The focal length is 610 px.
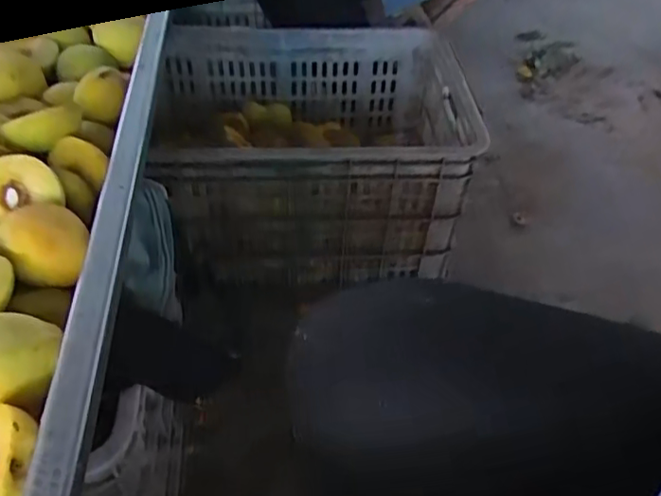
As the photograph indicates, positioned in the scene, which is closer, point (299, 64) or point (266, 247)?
point (266, 247)

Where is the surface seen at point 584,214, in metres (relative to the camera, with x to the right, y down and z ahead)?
(0.454, -0.060, 1.088)

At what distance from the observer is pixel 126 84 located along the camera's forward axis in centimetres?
52.7

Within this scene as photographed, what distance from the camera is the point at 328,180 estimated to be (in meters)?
0.791

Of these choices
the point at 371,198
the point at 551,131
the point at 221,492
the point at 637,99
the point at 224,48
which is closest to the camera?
the point at 221,492

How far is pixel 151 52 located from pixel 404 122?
630mm

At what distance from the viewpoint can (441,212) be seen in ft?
2.769

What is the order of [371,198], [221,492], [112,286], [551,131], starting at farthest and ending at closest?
1. [551,131]
2. [371,198]
3. [221,492]
4. [112,286]

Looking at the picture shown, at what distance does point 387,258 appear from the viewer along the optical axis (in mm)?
914

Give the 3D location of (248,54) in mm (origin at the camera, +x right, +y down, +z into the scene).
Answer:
(-133, -313, 985)

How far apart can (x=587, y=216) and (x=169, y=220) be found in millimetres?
779

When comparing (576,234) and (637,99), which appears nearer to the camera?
(576,234)

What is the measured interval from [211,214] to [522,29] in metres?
1.105

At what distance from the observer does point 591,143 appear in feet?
4.231

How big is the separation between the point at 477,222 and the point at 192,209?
557 millimetres

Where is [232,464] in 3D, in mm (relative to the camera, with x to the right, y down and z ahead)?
(-110, 243, 685)

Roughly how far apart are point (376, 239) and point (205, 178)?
0.260 meters

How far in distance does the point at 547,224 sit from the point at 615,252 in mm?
117

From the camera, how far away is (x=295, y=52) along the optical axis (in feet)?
3.162

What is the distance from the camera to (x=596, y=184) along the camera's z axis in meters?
1.145

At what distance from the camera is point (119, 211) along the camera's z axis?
1.329ft

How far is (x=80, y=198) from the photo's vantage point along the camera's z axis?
43.3 cm

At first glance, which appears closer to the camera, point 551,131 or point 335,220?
point 335,220
